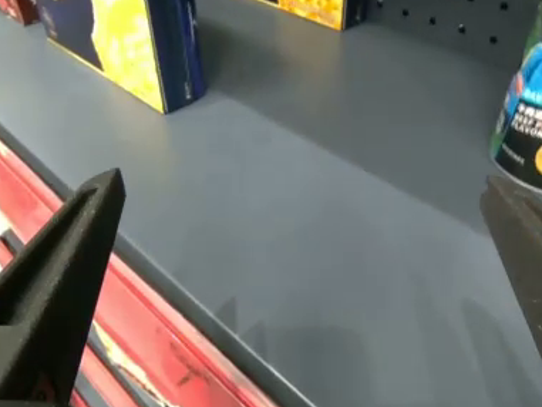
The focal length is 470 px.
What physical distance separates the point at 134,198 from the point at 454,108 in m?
0.213

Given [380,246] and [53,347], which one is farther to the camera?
[380,246]

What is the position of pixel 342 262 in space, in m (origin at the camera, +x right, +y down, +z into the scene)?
(0.034, 0.028, 0.223)

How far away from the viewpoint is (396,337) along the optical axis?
198mm

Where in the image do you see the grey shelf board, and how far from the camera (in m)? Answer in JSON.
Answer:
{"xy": [289, 215], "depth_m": 0.243}

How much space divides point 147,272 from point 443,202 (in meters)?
0.158

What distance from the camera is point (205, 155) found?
277 millimetres

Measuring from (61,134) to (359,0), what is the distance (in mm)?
273

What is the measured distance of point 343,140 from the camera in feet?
0.935

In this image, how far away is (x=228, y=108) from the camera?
0.310m

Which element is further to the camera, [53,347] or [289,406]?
[289,406]

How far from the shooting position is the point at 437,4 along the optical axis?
35.7cm

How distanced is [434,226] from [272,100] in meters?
0.139

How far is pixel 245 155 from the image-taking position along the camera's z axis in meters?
0.275

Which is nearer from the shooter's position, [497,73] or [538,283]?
[538,283]

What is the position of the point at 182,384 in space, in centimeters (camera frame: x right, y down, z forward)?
(-4.0, 8.2, 21.1)

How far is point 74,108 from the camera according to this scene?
1.039ft

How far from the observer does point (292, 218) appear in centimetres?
24.2
